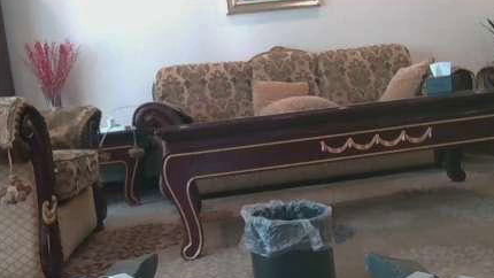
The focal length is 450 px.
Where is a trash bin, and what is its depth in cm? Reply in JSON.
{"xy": [287, 236], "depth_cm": 111.7}
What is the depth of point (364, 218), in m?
2.050
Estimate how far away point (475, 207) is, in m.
1.998
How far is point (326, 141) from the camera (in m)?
1.762
